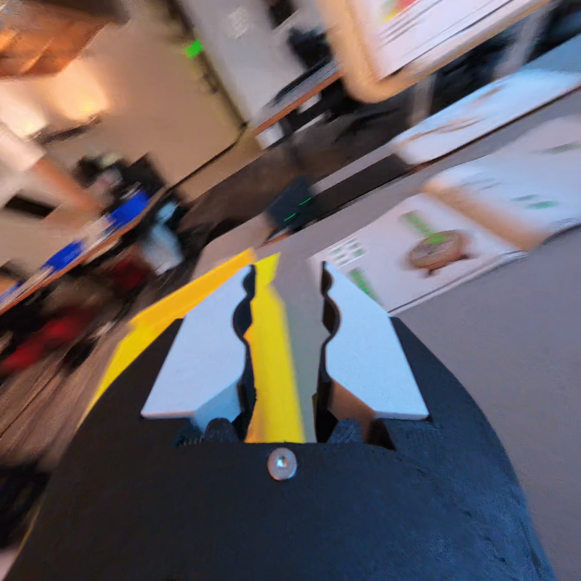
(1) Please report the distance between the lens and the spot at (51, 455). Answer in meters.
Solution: 1.75 m
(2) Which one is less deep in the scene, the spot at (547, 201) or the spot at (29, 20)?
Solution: the spot at (547, 201)
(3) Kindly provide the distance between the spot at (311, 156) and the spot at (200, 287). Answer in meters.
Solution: 3.13 m
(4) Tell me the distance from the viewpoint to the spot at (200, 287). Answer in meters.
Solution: 0.35 m
